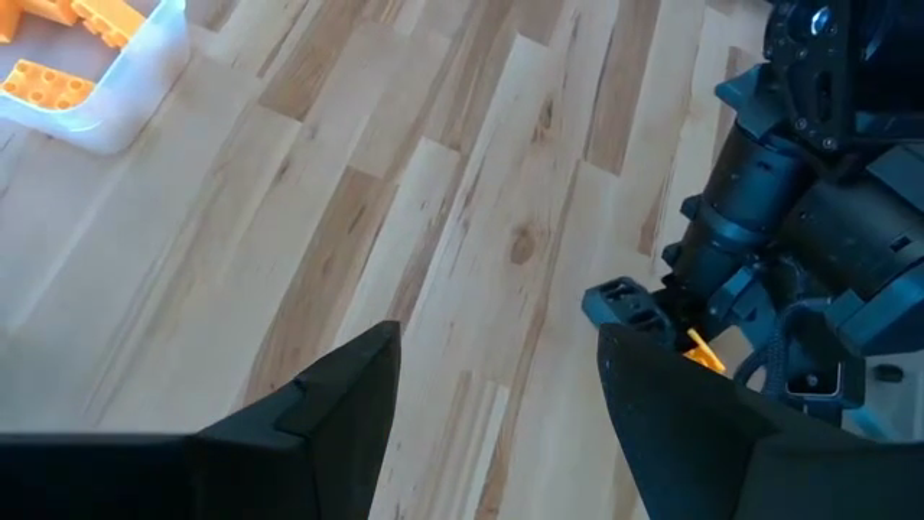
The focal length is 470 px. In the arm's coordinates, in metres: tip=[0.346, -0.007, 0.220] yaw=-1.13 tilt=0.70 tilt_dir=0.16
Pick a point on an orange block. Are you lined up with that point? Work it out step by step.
Orange block: pixel (113, 20)
Going straight down, the gripper lands at: (405, 394)
Offset right in the image ~ -0.214 m
Offset up in the image ~ 0.243 m
Image right, in the arm's axes = (cos(yaw), sin(yaw)) = (cos(-1.13), sin(-1.13)) = (0.427, -0.904)
Image up, in the arm's axes = (-sin(yaw), cos(yaw)) = (0.904, 0.427)
Move = offset right * image right + offset up * image up = -0.214 * (0.427, -0.904) + 0.243 * (0.904, 0.427) = (0.128, 0.297) m
Target = tip + move = (0.346, -0.007) + (0.128, 0.297) = (0.474, 0.290) m
Distance to move = sqrt(0.128**2 + 0.297**2) = 0.323 m
Lined up (within 0.02 m)? 0.323 >= 0.02, so no
